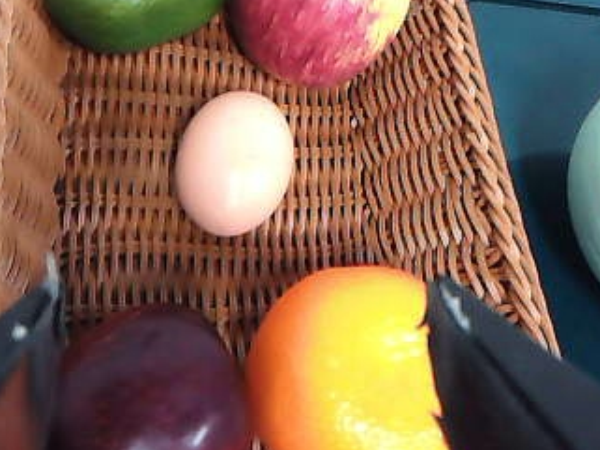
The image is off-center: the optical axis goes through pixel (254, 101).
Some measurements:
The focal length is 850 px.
xyz of the egg relative to the camera, in metres, axes x right, y down, z forward.
(-0.006, 0.019, 0.311)
